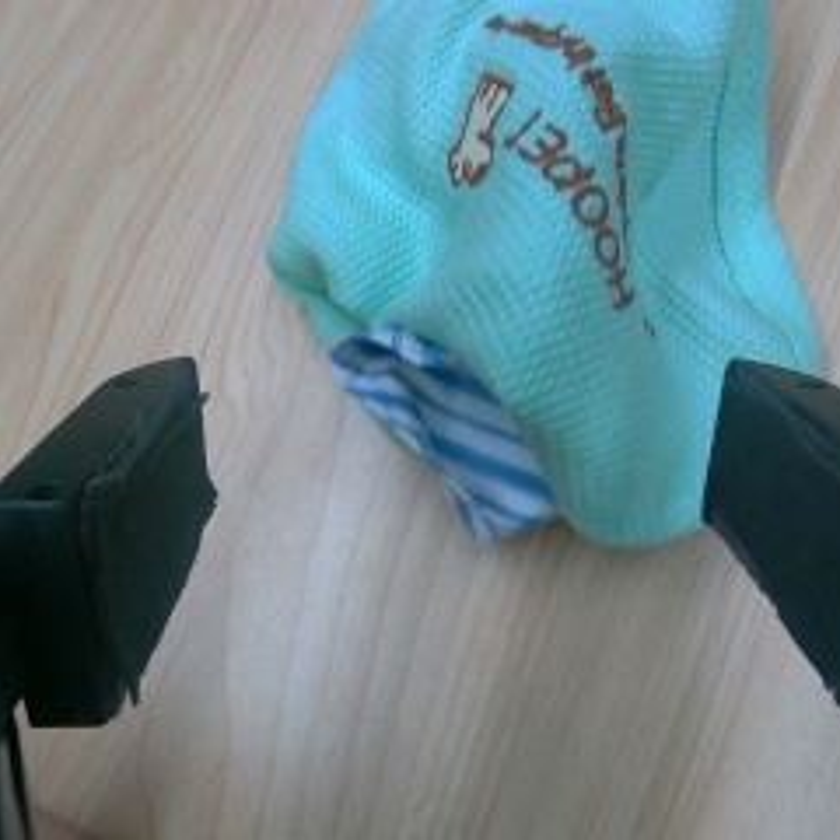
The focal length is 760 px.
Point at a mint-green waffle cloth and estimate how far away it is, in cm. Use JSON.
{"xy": [530, 222], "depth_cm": 13.9}
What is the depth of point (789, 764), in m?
0.153
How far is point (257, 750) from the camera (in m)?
0.182
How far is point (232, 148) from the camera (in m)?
0.240
